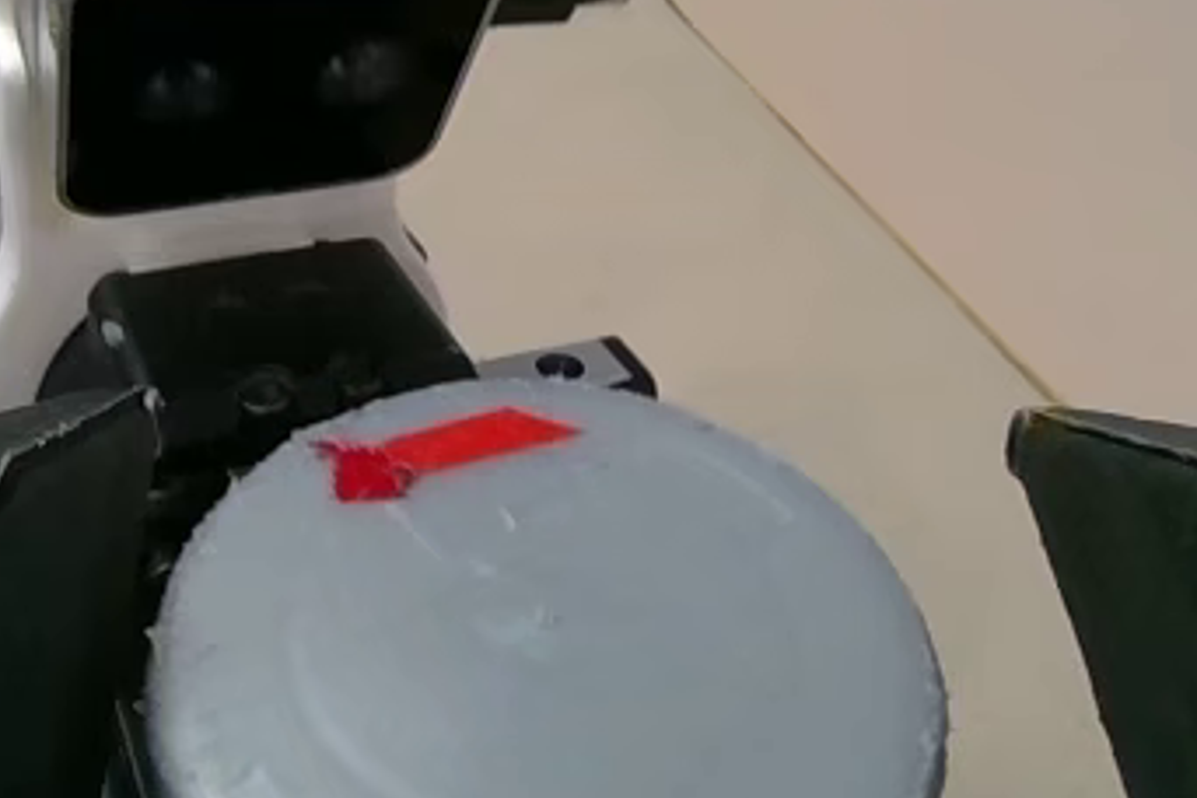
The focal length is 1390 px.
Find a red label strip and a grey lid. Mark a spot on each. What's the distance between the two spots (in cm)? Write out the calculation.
Red label strip: at (369, 467), depth ~ 9.4 cm
Grey lid: at (561, 729), depth ~ 7.7 cm
Difference across the image ~ 1.8 cm
Depth difference = 9.4 - 7.7 = 1.7 cm
Total distance = sqrt(difference across the image**2 + depth difference**2) = sqrt(1.8**2 + 1.7**2) = 2.5 cm
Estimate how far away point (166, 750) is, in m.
0.08
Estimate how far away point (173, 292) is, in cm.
14.8
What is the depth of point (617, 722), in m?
0.08
